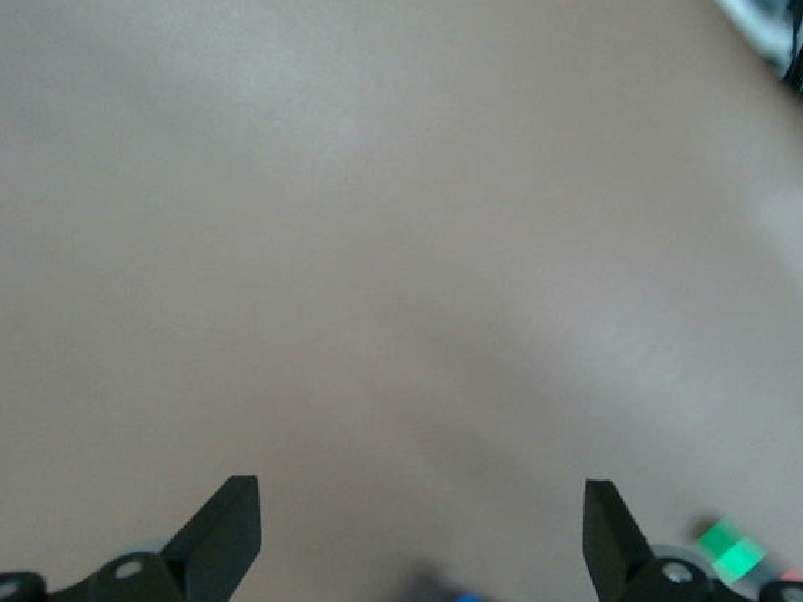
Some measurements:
1. Can the hand, opened 3 inches, get around the green cube? (yes/no)
Yes.
2. i need the depth for the green cube
Approximately 21.8 inches.
